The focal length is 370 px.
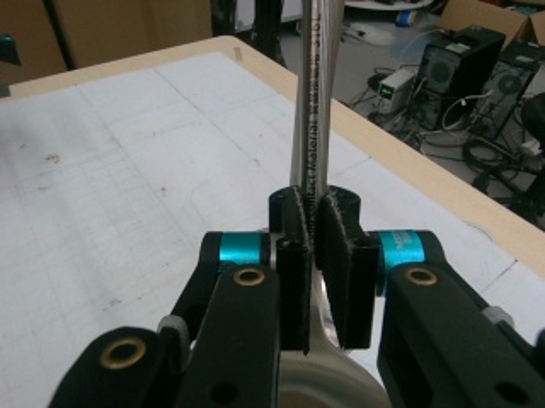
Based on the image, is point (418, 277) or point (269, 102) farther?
point (269, 102)

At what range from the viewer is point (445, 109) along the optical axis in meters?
1.653

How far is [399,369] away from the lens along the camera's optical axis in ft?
0.226

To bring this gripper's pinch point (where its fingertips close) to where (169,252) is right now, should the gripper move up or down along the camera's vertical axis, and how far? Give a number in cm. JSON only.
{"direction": "down", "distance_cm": 4.1}

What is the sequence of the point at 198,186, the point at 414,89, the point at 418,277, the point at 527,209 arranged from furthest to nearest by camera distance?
the point at 414,89
the point at 527,209
the point at 198,186
the point at 418,277

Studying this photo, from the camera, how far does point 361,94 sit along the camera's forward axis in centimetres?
201.4

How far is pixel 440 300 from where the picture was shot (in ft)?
0.202

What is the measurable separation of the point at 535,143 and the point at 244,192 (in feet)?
5.375

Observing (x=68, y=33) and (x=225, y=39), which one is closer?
(x=225, y=39)

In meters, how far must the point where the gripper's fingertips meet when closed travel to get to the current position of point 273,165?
0.354

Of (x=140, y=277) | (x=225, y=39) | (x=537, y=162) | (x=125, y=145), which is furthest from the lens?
(x=537, y=162)

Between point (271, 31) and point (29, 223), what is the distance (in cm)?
135.3

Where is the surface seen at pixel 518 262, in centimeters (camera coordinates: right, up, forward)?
(24.8, -5.9, 37.0)

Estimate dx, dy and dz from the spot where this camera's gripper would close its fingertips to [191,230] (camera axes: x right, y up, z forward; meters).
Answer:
(-0.092, -0.021, 0.272)

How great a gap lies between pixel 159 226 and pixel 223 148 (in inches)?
5.87

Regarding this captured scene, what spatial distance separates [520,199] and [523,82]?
1.897 feet

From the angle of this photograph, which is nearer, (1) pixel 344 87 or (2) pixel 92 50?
(2) pixel 92 50

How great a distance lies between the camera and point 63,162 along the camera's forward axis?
1.484 ft

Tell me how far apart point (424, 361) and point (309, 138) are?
67 mm

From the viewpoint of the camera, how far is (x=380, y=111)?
1.815 m

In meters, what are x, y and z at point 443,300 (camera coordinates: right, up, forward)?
(0.029, -0.016, 0.062)

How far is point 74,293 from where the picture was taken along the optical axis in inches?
12.88

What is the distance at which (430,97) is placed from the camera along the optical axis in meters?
1.652

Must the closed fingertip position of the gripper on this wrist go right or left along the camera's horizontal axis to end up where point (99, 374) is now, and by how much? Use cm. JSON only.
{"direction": "left", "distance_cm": 3.2}

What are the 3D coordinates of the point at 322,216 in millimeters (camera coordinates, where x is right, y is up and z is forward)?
(14, -3, 101)

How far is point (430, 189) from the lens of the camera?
1.504 ft

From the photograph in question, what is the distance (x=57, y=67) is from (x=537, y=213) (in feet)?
6.778
